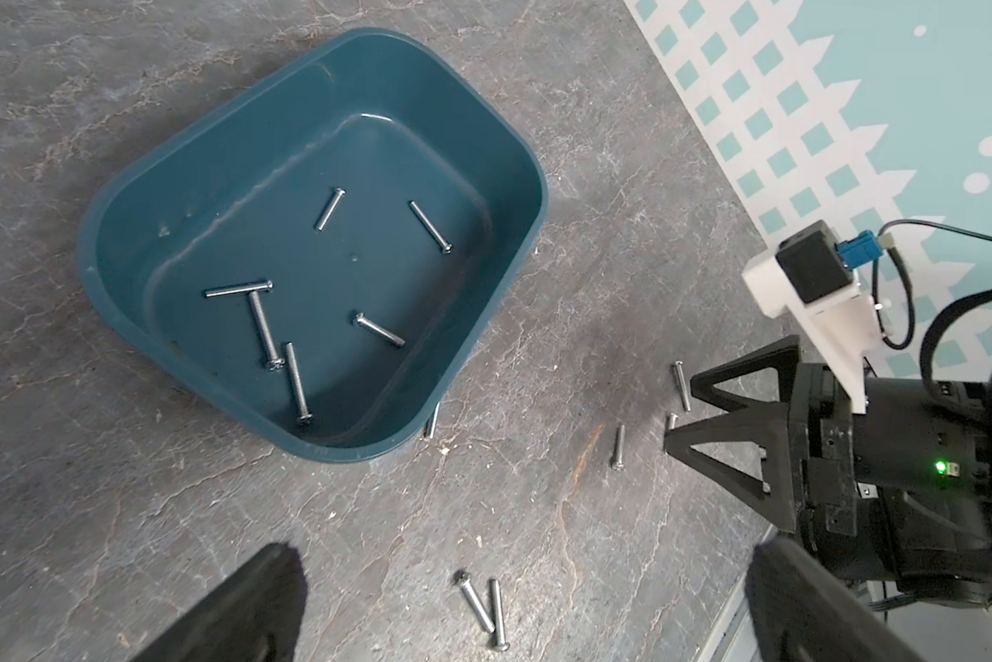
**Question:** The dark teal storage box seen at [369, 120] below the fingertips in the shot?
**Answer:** No.

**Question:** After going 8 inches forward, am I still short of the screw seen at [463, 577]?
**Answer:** no

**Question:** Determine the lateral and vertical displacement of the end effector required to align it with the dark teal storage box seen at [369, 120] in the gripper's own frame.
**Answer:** To line the gripper up with the dark teal storage box seen at [369, 120] in its own frame, it should move 4.3 inches left and 1.7 inches up.

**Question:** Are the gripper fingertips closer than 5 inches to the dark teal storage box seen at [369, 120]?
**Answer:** no

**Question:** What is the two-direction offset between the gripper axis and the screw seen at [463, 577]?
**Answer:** The end effector points straight at the screw seen at [463, 577] after shifting 1.2 inches left and 6.5 inches down.

